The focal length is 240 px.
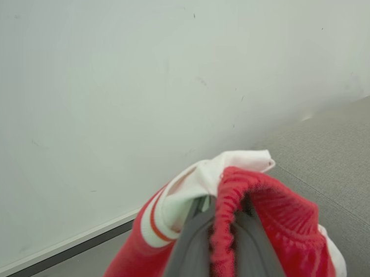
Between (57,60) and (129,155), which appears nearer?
(57,60)

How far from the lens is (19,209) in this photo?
0.600 m

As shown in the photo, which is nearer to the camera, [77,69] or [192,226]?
[192,226]

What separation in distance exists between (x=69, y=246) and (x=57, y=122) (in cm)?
36.6

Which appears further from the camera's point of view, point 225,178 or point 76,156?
point 76,156

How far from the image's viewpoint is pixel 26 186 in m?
0.588

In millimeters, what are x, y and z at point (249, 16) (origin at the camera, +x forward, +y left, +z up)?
(701, -185, 350)

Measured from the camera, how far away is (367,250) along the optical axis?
36.0cm

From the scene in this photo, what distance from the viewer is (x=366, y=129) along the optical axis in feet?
1.864

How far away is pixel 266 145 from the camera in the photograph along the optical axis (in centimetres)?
57.9

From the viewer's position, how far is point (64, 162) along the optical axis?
0.611 metres

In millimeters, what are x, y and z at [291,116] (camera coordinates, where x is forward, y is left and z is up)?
(1005, -460, 98)

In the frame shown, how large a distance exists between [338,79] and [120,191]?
1.069m

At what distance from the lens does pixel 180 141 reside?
0.760 m

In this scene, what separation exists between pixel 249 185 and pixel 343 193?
45.0 cm

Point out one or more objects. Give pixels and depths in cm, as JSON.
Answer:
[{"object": "clothing", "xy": [279, 214], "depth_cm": 9.7}]

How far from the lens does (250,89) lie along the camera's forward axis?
0.823 meters

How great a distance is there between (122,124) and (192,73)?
0.236 metres
